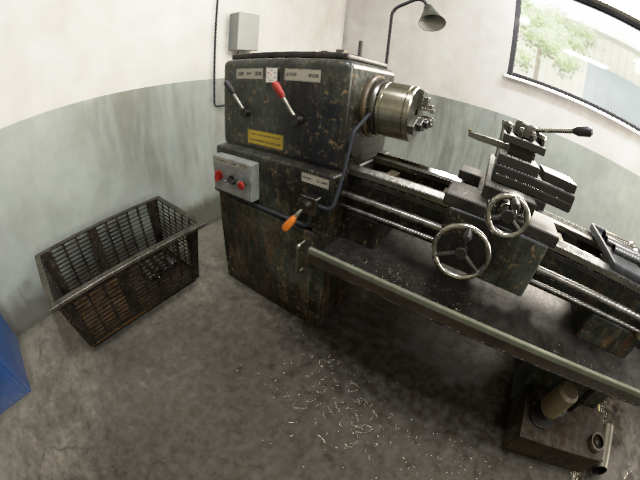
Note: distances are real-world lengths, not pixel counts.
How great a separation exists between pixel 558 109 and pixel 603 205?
3.319 feet

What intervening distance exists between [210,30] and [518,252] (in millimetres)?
2038

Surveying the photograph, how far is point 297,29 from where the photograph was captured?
2.03 m

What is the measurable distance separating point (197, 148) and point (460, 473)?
232.0cm

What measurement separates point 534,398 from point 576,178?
2157mm

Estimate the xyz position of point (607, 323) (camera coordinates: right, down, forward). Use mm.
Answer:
(1039, 302, 636)

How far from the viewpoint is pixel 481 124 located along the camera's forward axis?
225.1 cm

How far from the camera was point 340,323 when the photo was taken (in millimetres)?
1453

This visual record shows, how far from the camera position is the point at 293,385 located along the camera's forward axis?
1.13 meters

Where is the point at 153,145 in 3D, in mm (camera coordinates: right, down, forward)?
(-1018, -578, 1494)

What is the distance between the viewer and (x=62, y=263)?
3.741 feet

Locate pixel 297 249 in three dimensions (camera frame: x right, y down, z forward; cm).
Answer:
(-8.9, 3.8, 114.1)

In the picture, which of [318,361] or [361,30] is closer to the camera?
[318,361]

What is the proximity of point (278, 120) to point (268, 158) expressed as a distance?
16.0 centimetres

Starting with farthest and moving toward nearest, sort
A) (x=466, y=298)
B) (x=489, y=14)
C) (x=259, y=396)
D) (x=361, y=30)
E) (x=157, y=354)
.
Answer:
(x=361, y=30), (x=489, y=14), (x=157, y=354), (x=259, y=396), (x=466, y=298)

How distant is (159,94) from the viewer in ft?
4.52

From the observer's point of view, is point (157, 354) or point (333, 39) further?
point (333, 39)

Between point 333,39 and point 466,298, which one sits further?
point 333,39

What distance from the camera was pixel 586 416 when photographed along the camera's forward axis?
0.74 m

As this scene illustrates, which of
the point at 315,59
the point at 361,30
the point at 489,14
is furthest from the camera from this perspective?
the point at 361,30

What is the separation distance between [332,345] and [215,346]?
565mm

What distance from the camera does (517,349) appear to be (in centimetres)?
68.6

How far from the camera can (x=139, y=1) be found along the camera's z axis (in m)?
0.96
